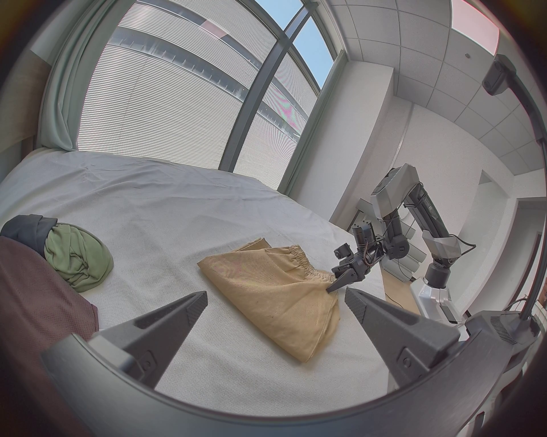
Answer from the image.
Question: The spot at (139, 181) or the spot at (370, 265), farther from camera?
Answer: spot at (139, 181)

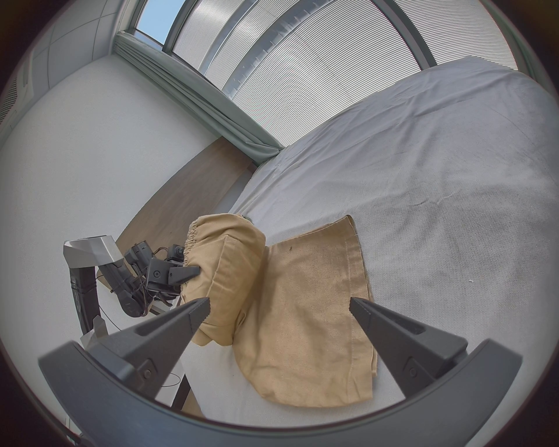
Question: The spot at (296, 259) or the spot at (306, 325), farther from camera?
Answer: spot at (296, 259)

